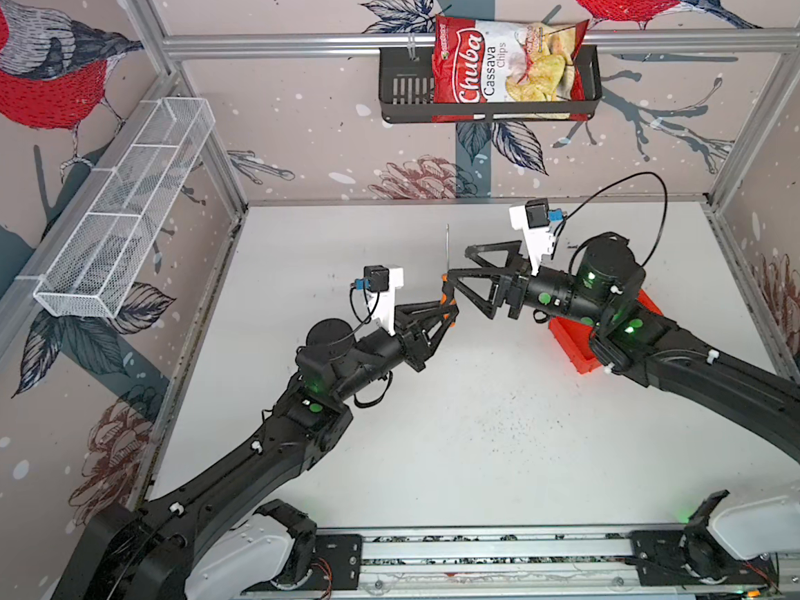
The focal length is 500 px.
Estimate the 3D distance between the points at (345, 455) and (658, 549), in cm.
51.1
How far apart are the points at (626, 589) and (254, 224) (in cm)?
104.3
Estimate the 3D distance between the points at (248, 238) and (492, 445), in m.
0.738
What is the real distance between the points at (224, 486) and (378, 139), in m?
0.814
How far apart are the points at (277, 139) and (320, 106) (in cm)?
13.4
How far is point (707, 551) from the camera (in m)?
0.650
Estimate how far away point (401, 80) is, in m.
0.964
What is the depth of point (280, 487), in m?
0.559
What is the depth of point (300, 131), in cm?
112.5
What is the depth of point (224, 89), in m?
1.044
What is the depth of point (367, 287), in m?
0.657
